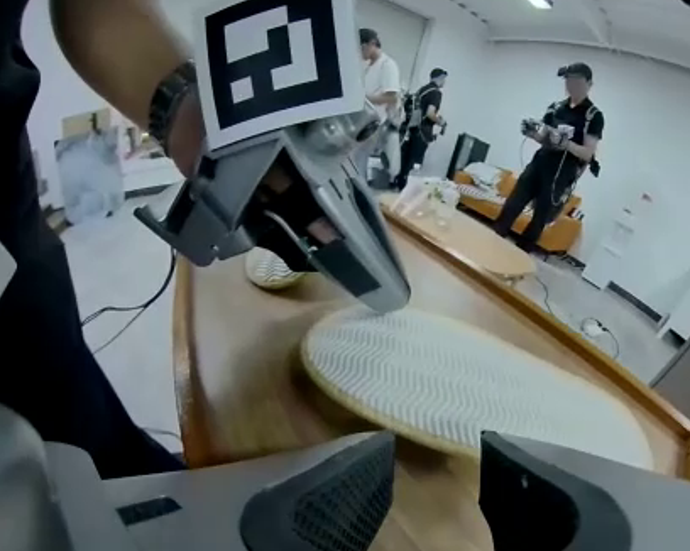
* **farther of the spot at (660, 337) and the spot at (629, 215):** the spot at (629, 215)
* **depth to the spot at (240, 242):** 159 mm
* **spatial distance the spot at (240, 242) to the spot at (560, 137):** 1945 mm
